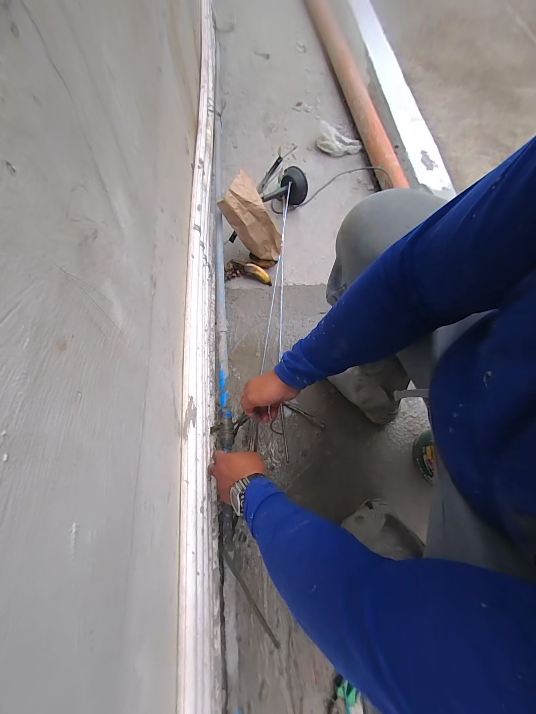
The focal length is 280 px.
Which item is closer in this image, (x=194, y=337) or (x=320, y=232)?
(x=194, y=337)

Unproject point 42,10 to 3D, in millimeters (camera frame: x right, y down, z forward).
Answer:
(-140, -213, 185)

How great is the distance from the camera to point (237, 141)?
120.1cm

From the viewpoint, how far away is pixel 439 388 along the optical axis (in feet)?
1.194

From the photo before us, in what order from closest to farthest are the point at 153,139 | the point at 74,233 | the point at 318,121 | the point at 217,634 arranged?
the point at 74,233
the point at 153,139
the point at 217,634
the point at 318,121

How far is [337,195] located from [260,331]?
0.714 metres

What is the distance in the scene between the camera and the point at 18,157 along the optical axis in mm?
158

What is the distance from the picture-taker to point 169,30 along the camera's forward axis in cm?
58.3

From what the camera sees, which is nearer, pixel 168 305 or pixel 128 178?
pixel 128 178

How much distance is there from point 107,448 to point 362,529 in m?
0.506

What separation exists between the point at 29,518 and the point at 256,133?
1507 mm

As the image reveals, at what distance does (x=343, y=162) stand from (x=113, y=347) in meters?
1.342

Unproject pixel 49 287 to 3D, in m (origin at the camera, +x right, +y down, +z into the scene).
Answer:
(-0.136, -0.042, 0.175)

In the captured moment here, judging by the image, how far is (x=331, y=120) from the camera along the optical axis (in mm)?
1342

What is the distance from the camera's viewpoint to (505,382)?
8.61 inches

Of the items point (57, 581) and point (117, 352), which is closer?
point (57, 581)

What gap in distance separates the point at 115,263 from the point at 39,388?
15.7 centimetres

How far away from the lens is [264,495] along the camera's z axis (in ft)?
1.319

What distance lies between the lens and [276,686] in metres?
0.539

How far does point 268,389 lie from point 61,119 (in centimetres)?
39.1

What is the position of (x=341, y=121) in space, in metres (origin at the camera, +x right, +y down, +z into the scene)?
(0.335, -1.068, 1.357)

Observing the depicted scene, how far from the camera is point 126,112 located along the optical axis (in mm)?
326

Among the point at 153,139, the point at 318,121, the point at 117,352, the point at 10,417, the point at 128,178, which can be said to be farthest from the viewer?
the point at 318,121
